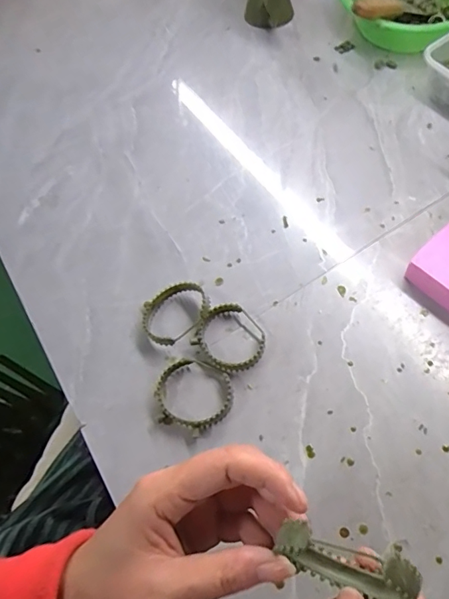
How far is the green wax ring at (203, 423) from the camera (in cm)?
40.8
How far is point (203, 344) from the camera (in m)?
0.425
